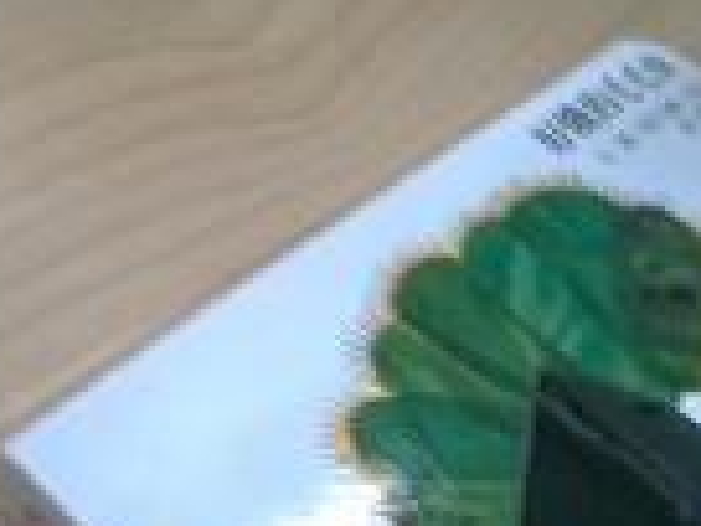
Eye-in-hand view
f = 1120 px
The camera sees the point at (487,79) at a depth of 26.2 centimetres.
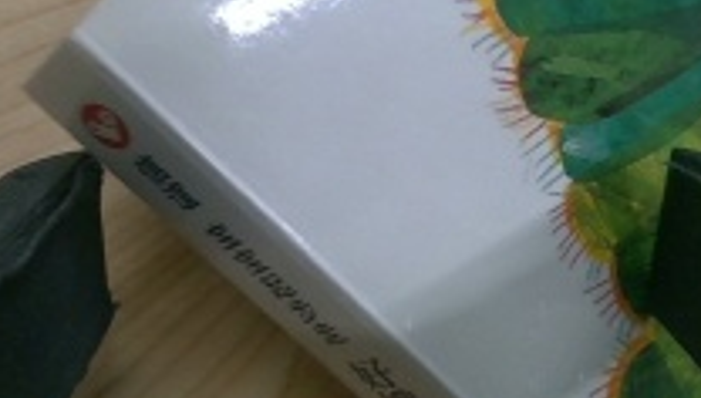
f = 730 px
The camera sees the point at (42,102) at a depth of 8.1 centimetres.
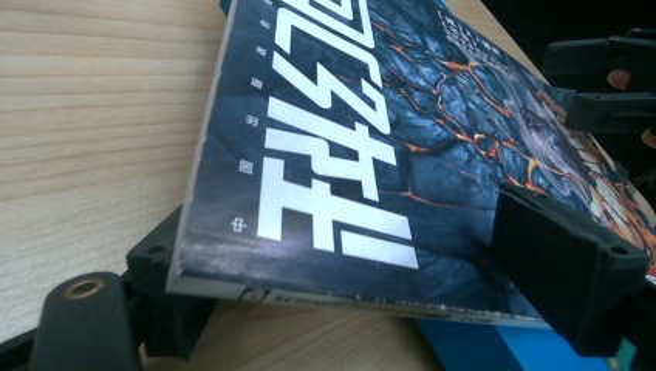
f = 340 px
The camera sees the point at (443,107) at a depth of 13.0 centimetres.
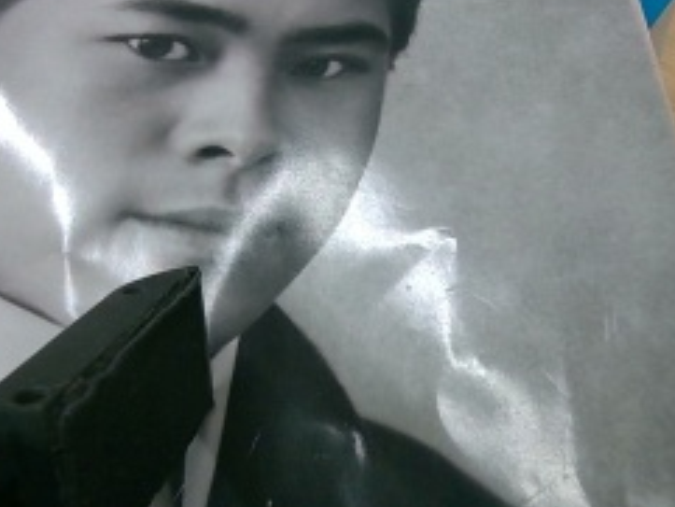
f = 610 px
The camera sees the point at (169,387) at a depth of 7.8 centimetres.
